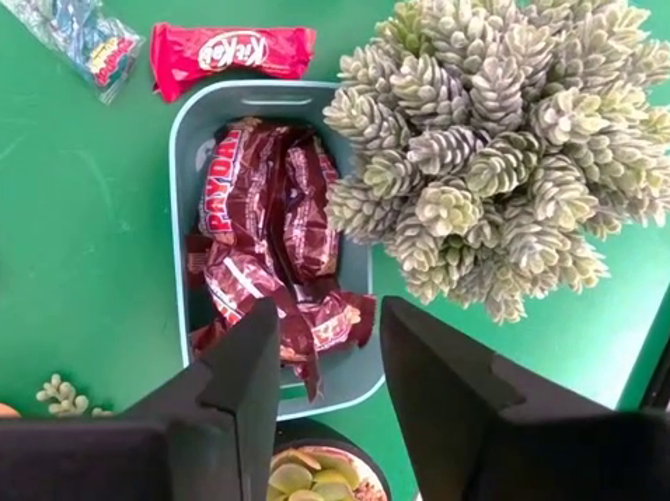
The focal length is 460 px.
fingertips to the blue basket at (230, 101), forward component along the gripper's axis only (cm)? 12.4 cm
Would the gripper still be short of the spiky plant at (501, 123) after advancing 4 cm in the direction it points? yes
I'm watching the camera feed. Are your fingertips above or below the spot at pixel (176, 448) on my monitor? above
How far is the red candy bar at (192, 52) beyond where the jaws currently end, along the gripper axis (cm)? 14.6 cm
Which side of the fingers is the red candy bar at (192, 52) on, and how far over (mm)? 56 mm to the left
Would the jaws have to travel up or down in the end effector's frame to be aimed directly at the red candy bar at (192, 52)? up
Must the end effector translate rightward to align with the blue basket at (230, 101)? no
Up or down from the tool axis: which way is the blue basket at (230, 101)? up
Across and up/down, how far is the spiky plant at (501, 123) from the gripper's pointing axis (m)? 0.067 m to the right, then 0.040 m up
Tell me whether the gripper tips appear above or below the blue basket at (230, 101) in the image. below
